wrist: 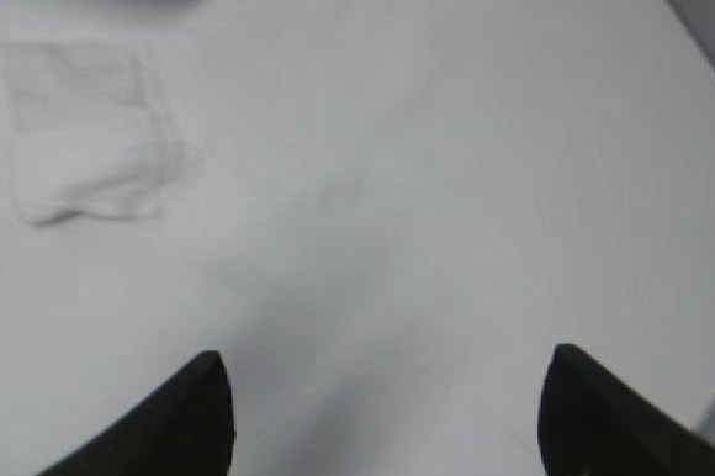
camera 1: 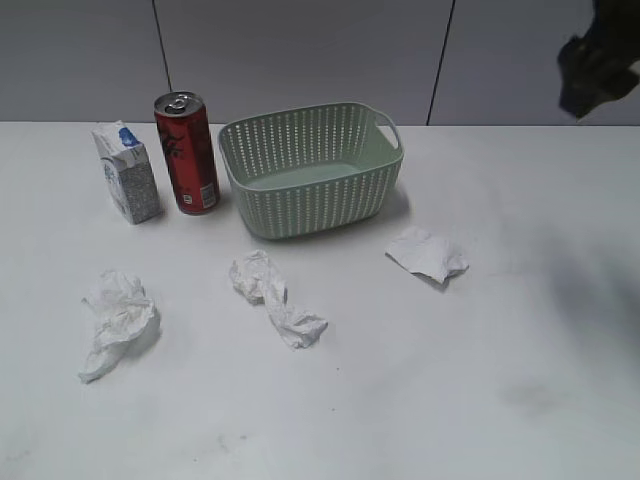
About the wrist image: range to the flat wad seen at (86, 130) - 11 inches
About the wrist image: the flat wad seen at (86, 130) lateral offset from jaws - 5 inches left
